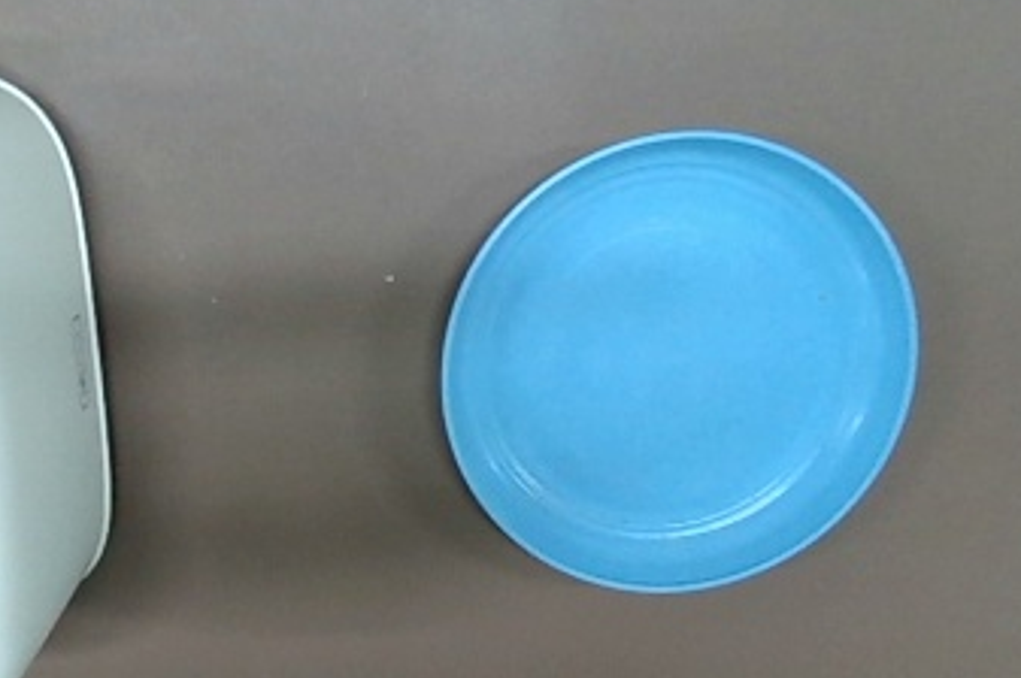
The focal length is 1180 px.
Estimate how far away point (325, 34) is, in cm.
47.4
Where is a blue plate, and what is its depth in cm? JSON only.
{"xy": [680, 358], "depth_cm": 50.9}
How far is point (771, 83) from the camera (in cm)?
47.8
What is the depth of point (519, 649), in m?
0.556
